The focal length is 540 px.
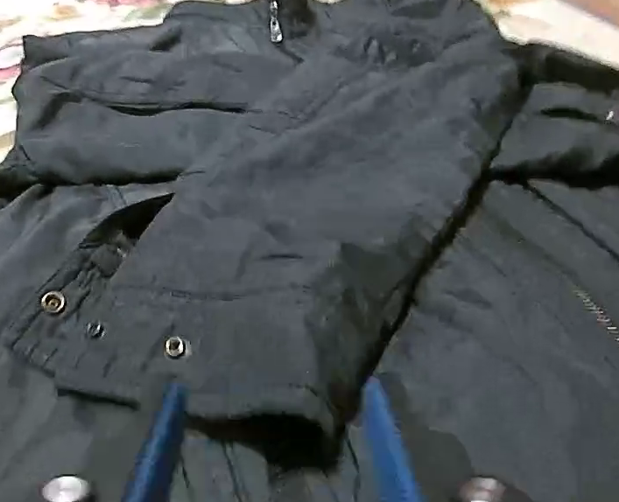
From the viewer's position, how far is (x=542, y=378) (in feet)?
0.597

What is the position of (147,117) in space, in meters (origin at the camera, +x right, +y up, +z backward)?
(-0.105, 0.088, -0.336)

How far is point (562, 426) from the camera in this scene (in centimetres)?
16.5

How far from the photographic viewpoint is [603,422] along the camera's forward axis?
0.541 feet

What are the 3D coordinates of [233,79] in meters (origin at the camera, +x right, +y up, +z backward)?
(-0.053, 0.123, -0.370)

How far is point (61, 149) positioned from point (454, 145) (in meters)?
0.228

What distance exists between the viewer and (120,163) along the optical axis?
0.291 metres

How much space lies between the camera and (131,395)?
173 millimetres

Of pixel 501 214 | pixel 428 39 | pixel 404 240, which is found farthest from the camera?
pixel 428 39

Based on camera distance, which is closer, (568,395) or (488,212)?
(568,395)

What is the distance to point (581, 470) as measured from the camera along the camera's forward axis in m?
0.152

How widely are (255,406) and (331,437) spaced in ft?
0.085

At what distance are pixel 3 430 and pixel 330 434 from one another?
0.113 meters

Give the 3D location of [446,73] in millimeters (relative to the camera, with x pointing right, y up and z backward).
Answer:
(91, 117, -337)

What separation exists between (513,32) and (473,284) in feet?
1.522

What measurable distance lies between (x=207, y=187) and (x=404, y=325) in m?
0.115

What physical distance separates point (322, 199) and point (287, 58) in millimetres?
247

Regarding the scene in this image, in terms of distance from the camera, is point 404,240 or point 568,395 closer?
point 568,395

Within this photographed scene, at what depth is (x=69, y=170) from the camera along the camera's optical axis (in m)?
0.286

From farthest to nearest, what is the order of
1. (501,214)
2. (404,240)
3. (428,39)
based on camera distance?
(428,39), (501,214), (404,240)

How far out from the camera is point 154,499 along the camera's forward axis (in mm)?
83

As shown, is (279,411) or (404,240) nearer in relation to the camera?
(279,411)

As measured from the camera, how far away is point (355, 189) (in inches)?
10.41
